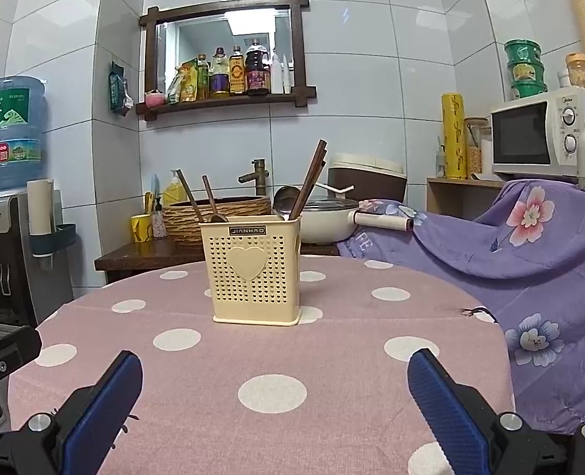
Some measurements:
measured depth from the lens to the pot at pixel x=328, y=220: 38.3 inches.
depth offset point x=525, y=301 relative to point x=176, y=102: -25.8 inches.
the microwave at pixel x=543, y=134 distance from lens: 28.4 inches.
